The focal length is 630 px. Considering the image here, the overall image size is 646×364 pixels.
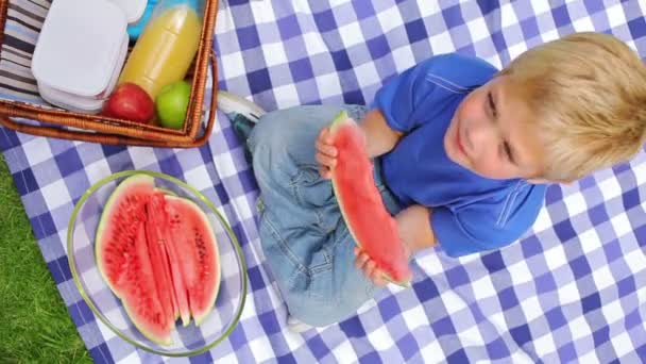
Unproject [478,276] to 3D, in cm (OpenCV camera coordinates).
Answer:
(38, 23, 154)

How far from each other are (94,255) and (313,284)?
0.45 meters

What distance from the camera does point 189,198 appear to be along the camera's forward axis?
1.32m

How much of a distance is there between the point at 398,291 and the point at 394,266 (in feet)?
1.26

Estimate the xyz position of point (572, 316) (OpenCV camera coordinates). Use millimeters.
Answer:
(627, 338, 1584)

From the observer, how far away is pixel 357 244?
3.74 feet

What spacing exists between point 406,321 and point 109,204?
733 millimetres

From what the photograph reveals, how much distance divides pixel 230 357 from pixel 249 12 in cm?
79

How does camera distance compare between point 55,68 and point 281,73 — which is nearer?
point 55,68

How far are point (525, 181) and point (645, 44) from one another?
0.82 m

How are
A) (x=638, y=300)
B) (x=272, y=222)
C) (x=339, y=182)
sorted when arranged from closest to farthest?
1. (x=339, y=182)
2. (x=272, y=222)
3. (x=638, y=300)

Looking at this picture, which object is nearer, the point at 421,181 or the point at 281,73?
the point at 421,181

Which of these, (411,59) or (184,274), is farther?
(411,59)

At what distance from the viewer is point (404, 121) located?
1231 mm

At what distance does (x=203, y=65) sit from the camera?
1213 millimetres

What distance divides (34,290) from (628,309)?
1.44 meters

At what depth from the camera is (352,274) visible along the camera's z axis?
1.31 metres

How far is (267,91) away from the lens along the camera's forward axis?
4.89 ft

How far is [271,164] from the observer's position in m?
1.33

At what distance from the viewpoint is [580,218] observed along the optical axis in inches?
63.0

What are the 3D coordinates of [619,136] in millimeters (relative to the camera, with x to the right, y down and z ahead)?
(437, -66, 926)

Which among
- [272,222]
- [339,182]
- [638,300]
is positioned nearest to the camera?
[339,182]

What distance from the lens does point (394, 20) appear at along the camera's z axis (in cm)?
156
